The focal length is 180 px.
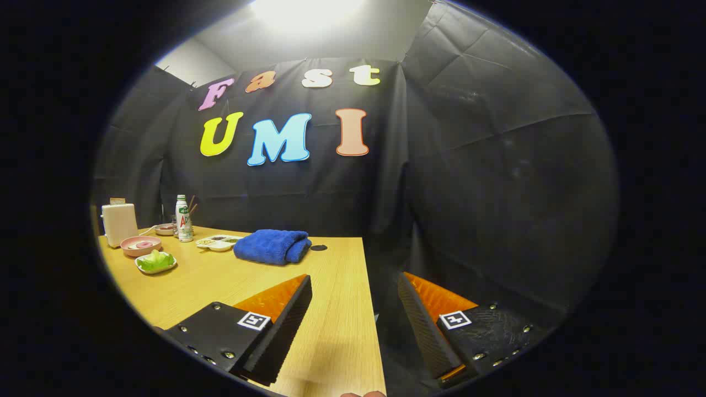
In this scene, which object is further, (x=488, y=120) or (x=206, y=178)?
(x=206, y=178)

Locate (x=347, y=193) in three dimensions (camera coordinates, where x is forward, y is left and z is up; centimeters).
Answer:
(66.9, 4.2, 5.3)

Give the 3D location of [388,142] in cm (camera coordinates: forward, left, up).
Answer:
(62.7, -11.0, 26.9)

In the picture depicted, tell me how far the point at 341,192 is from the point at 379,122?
333 mm

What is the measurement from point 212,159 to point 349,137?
2.143ft

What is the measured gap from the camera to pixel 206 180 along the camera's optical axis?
62.2cm

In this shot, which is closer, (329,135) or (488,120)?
(488,120)

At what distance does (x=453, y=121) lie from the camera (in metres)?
0.486

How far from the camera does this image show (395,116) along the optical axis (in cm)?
56.0

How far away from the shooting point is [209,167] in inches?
24.26

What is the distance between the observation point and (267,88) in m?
0.587

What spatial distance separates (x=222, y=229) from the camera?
0.653 m

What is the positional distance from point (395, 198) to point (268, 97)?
2.477ft

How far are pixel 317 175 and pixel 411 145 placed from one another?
1.219 ft

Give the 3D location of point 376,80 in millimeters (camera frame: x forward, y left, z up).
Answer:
(515, -69, 534)

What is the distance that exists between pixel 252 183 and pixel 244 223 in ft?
0.644

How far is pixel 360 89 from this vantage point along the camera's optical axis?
56.1cm

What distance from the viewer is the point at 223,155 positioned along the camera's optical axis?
0.618 m

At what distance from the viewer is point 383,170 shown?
66.3 cm

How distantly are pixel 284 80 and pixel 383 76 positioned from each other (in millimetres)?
413
